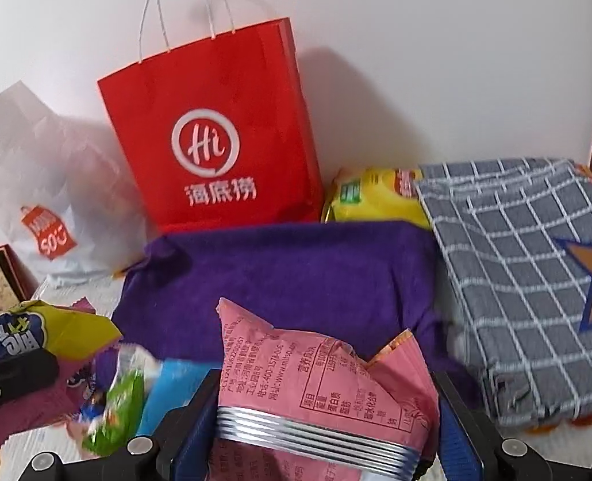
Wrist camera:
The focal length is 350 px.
| distance camera to the pink packet @ (x=321, y=412) | 8.2 cm |
| camera depth of the point at (x=496, y=149) | 46.2 cm |
| Euclidean the point at (x=496, y=149)–the pink packet @ (x=321, y=412) | 51.5 cm |
| spatial distance the point at (x=383, y=34) to the point at (x=587, y=312) | 40.5 cm |
| the point at (x=587, y=312) z distance from camera | 25.6 cm |
| range to the point at (x=400, y=61) | 41.6 cm |
